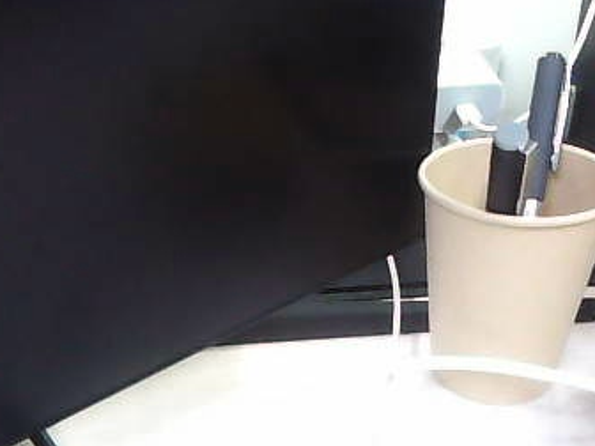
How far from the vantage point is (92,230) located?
23.9 centimetres

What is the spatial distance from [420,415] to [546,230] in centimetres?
9.3

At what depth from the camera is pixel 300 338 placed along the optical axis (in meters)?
0.37

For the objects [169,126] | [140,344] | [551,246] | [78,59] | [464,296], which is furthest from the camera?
[464,296]

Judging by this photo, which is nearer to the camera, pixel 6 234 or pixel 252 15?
pixel 6 234

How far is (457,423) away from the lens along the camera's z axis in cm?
32.0

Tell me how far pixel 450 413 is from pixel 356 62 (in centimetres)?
14.5

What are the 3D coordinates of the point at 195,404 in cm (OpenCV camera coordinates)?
(-4.3, 7.6, 33.2)

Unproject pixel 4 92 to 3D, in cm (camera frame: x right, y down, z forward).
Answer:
(-7.4, -3.3, 20.6)

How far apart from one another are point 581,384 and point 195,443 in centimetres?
15.6

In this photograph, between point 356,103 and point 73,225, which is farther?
point 356,103

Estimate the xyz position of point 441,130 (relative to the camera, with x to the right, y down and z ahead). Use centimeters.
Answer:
(7.6, -4.8, 43.1)

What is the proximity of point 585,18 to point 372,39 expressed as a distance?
20.6 centimetres

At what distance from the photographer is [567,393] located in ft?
1.10

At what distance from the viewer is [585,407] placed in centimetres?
32.9

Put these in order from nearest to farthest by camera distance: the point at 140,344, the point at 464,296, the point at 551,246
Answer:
the point at 140,344 → the point at 551,246 → the point at 464,296

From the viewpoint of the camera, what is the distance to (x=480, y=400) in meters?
0.33

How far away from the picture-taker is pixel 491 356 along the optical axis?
318mm

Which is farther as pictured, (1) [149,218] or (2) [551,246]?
(2) [551,246]

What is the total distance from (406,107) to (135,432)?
16.7 centimetres

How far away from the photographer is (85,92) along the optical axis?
222 mm

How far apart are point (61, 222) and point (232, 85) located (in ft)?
0.22

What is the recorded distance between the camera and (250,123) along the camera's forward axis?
0.27m
